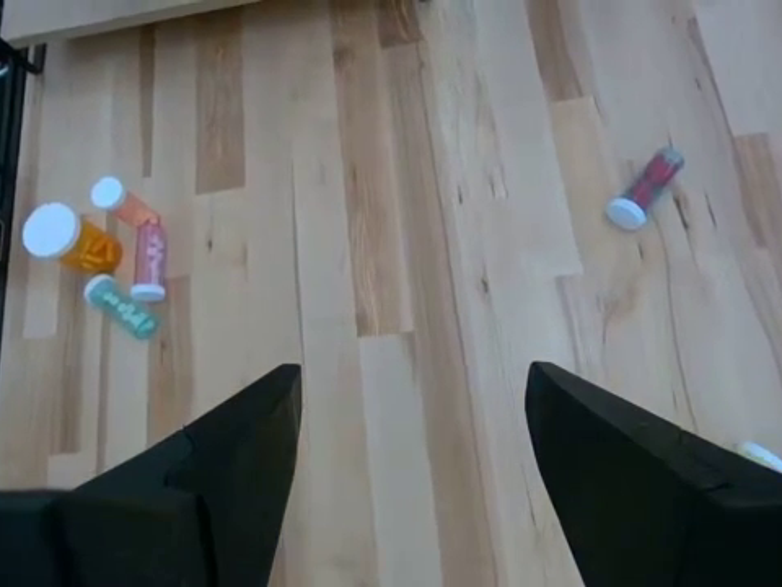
**Question:** For alignment with the cap at (x=54, y=222), would you move the gripper left or right? Tell me briefly.
**Answer:** Hmm, left.

